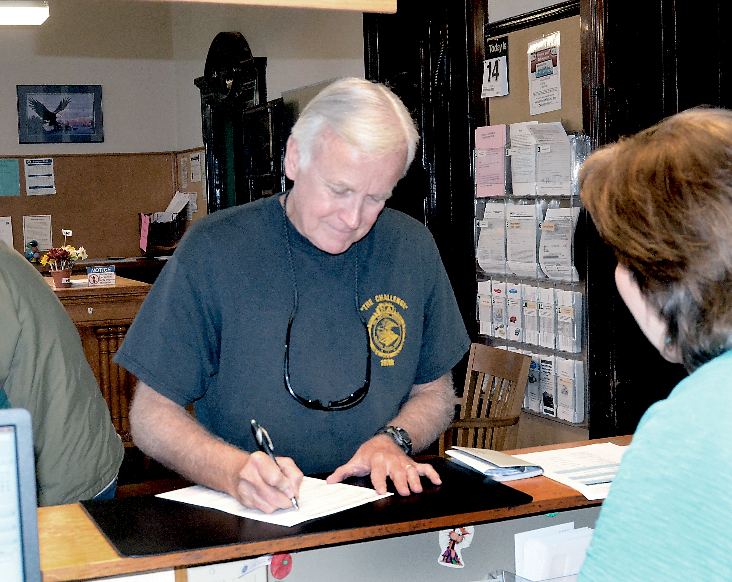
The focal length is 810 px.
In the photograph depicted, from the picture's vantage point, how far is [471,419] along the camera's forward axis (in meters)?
3.28

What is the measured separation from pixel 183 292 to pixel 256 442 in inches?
13.7

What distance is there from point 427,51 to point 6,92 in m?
5.94

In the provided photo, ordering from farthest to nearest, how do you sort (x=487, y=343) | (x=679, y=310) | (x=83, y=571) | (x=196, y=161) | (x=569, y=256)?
(x=196, y=161), (x=487, y=343), (x=569, y=256), (x=83, y=571), (x=679, y=310)

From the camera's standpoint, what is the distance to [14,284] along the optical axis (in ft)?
6.09

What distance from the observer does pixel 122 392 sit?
5145 mm

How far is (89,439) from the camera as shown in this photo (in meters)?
2.00

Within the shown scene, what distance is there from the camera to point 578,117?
10.7ft

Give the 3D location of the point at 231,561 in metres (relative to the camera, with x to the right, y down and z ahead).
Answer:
(-0.23, 0.47, 1.40)

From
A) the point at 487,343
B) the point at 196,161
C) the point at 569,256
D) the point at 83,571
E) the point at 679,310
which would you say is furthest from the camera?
the point at 196,161

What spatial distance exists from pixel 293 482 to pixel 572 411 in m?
2.21

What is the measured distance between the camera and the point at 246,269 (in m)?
1.76

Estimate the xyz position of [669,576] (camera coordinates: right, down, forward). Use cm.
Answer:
(29, 28, 79)

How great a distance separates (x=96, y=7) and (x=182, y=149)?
5.69 feet

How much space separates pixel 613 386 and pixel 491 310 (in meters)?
0.84

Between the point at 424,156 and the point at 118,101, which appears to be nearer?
the point at 424,156

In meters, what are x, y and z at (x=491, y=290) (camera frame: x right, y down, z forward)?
(0.59, 0.00, 3.88)

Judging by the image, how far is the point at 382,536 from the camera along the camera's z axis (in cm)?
139

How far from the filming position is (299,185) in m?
1.74

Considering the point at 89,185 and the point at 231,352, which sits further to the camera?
the point at 89,185

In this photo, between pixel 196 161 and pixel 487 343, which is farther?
pixel 196 161

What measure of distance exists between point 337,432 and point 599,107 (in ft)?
6.27

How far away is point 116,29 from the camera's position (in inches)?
345
